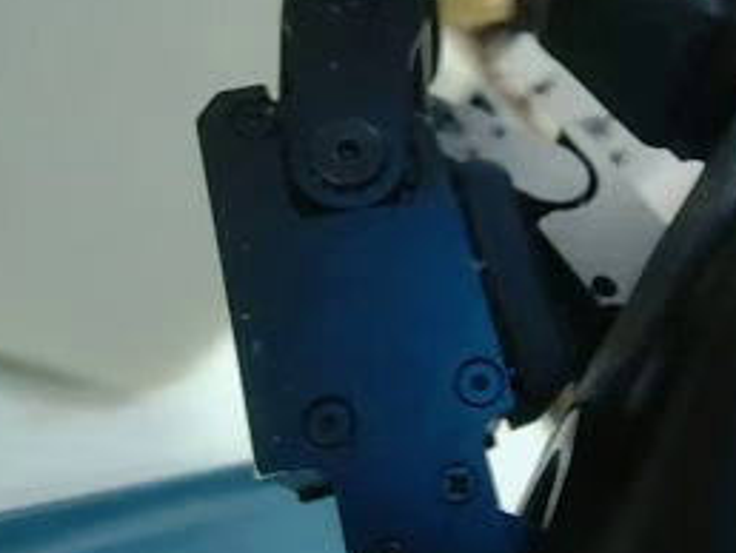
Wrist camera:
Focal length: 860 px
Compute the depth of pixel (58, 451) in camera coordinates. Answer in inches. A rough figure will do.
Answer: 11 inches.
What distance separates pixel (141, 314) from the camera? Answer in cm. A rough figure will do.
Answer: 29 centimetres.
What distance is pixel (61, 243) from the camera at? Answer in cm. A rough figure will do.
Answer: 27 centimetres.
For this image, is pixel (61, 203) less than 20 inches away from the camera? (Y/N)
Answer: Y.
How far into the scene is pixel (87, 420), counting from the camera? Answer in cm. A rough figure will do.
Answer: 30 centimetres.
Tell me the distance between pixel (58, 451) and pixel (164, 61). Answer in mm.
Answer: 120 millimetres.
